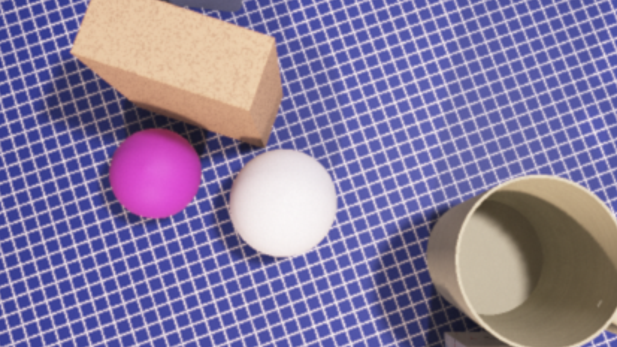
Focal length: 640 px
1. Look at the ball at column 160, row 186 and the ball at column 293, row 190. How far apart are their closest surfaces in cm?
2.2
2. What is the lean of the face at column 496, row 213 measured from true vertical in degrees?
90
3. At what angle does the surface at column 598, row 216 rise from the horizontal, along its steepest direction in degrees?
87
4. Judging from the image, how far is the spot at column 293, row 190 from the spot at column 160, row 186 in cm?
8.0
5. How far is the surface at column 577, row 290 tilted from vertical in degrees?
3
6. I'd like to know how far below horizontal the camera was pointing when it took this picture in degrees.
84
